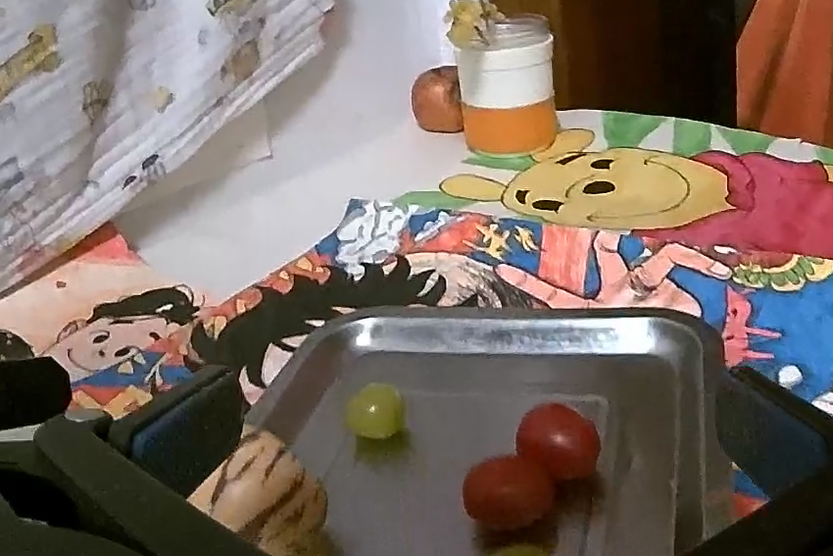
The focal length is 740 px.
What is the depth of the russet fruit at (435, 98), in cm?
68.5
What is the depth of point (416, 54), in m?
0.72
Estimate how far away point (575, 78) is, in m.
0.69
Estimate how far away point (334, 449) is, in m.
0.30
